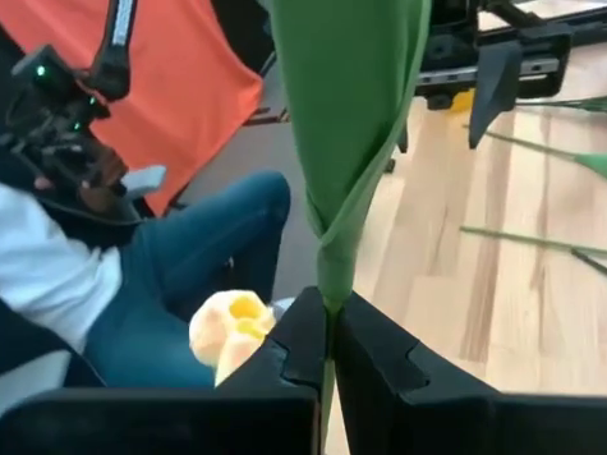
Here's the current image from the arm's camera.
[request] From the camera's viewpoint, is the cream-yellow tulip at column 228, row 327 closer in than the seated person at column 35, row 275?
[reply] yes
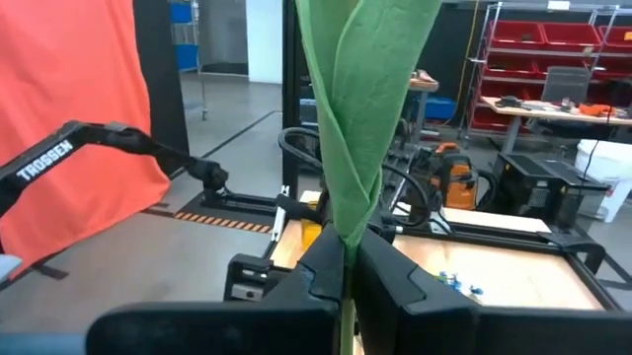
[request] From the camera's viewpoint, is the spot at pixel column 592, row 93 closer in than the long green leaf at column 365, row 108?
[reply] no
